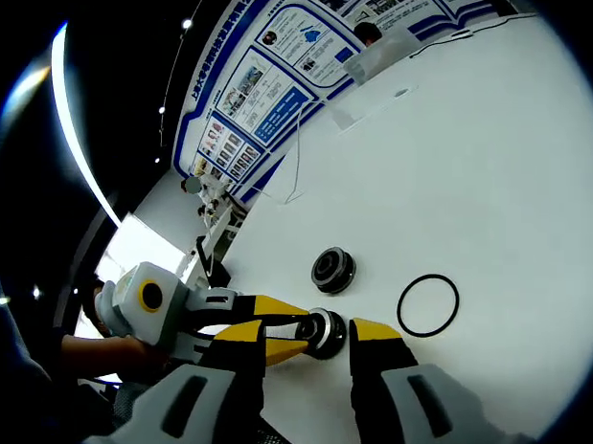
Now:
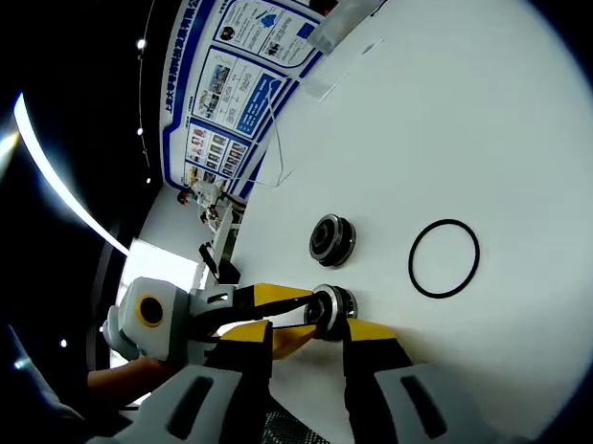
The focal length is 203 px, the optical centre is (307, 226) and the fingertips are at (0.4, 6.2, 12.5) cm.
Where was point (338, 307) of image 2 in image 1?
[330, 329]
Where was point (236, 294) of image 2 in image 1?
[236, 299]
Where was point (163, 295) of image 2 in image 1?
[165, 284]
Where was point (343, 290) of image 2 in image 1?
[337, 316]
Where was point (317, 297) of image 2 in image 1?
[312, 317]
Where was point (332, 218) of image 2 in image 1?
[338, 251]
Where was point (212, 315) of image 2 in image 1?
[208, 313]
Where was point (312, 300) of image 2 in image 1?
[306, 320]
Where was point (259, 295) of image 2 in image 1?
[259, 305]
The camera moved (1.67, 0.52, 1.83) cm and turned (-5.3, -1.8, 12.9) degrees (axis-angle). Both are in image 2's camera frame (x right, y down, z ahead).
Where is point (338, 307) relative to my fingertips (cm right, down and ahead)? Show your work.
Same point in image 1: (330, 329)
Lens distortion: too large to triangulate
Depth: about 12.4 cm
Right of the camera: about 2.0 cm
Down from the camera: about 5.3 cm
From the fingertips = (right, down, depth) - fingertips = (2.0, 5.3, 12.4) - (0.4, 6.2, 12.5) = (1.6, -0.9, -0.1) cm
Is that point where the fingertips would close? yes
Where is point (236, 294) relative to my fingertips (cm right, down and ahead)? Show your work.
Same point in image 1: (236, 299)
Lens distortion: too large to triangulate
Depth: about 16.0 cm
Right of the camera: about -6.2 cm
Down from the camera: about 5.8 cm
From the fingertips = (right, down, depth) - fingertips = (-6.2, 5.8, 16.0) - (0.4, 6.2, 12.5) = (-6.6, -0.4, 3.5) cm
Is that point where the fingertips would close? no
